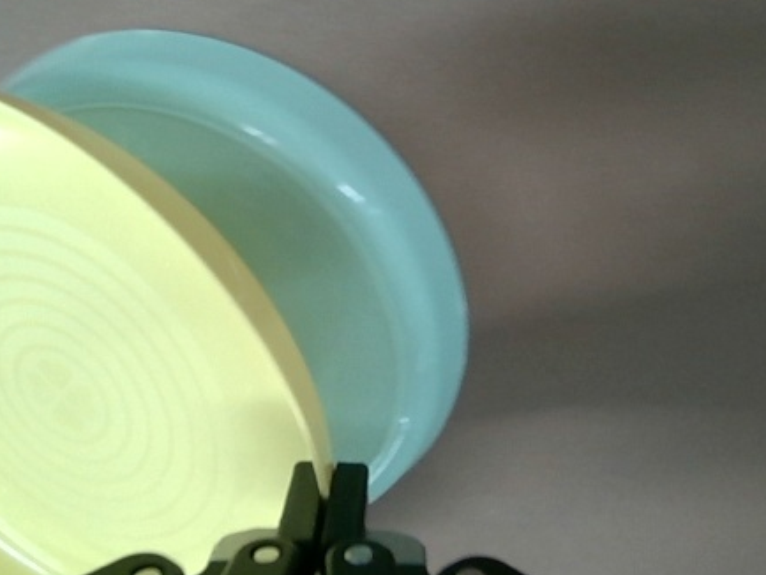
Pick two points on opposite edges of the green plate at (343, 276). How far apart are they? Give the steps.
True span: about 14.4 cm
Edge pixels: (119, 32), (455, 404)
Apparent span = sqrt((455 - 119)^2 + (404 - 32)^2) = 501 px
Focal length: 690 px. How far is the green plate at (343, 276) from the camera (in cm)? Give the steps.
Distance from the camera = focal length * true span / apparent span = 690 * 14.4 / 501 = 19.8 cm
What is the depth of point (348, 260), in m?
0.191
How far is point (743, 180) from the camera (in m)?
0.169
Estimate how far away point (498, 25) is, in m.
0.166
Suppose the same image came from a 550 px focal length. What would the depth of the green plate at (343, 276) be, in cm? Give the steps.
Distance from the camera = focal length * true span / apparent span = 550 * 14.4 / 501 = 15.8 cm
